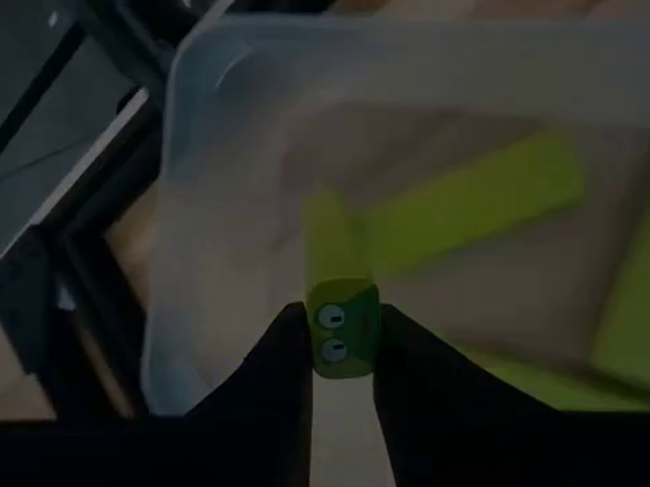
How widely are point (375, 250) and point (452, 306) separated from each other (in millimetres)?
36

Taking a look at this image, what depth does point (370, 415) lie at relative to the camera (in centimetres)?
17.4

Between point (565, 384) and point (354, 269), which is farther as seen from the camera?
point (565, 384)

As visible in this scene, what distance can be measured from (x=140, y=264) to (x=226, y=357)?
0.07 m

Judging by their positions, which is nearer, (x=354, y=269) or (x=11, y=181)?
(x=354, y=269)

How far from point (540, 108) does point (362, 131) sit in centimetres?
6.2

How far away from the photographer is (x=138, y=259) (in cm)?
21.9

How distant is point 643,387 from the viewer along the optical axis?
13.7 centimetres

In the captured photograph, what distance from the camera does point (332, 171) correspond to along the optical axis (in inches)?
6.97

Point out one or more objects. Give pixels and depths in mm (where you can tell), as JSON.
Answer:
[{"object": "small oblong yellow-green block", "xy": [340, 325], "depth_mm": 89}, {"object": "yellow-green blocks", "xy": [478, 203], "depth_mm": 150}, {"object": "clear plastic tray", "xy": [206, 161]}]

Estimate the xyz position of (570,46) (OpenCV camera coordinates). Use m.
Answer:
(0.080, -0.064, 0.147)

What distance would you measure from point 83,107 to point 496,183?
1.60 meters

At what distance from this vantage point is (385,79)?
169 millimetres

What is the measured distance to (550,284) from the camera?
0.15 metres

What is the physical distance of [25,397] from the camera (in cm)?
25.3

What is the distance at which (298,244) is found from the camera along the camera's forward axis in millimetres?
184

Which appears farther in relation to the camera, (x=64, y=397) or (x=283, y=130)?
(x=64, y=397)

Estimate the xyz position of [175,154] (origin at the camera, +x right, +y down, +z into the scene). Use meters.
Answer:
(-0.047, -0.028, 0.134)
